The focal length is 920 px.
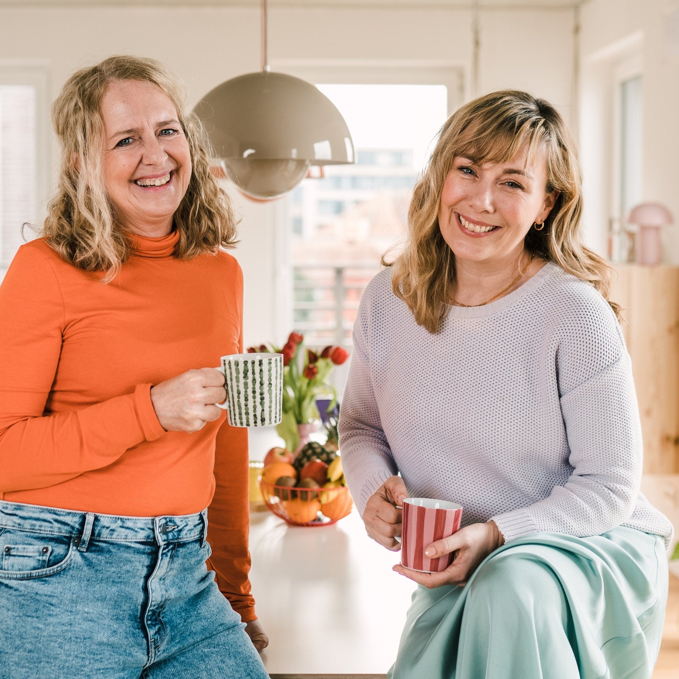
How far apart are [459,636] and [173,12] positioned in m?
4.38

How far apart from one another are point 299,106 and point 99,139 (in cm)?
69

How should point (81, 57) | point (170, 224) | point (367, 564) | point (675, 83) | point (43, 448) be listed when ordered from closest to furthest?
1. point (43, 448)
2. point (170, 224)
3. point (367, 564)
4. point (675, 83)
5. point (81, 57)

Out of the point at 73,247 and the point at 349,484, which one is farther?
the point at 349,484

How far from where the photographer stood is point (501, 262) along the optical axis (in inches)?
55.7

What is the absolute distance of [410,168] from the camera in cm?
530

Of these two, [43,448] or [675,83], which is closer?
[43,448]

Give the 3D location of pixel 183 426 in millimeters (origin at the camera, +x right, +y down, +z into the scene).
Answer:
(-204, 114, 1193)

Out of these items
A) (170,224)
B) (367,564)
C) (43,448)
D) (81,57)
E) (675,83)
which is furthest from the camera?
(81,57)

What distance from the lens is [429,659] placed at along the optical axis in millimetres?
1189

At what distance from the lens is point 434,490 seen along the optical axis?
1.39 metres

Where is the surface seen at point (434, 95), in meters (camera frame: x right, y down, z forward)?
(0.54, -1.38, 5.23)

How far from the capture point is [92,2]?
4779 millimetres

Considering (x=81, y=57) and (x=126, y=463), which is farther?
(x=81, y=57)

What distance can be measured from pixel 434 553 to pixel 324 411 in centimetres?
118

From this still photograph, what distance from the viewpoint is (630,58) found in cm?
474

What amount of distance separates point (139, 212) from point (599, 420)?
0.71 m

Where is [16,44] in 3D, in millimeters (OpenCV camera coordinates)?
(-1743, -1595, 4884)

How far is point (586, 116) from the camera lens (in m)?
4.98

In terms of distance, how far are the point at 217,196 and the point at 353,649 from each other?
73 cm

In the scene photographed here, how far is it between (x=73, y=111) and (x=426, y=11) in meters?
4.03

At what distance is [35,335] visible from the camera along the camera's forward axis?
1195mm

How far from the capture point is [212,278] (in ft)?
4.58
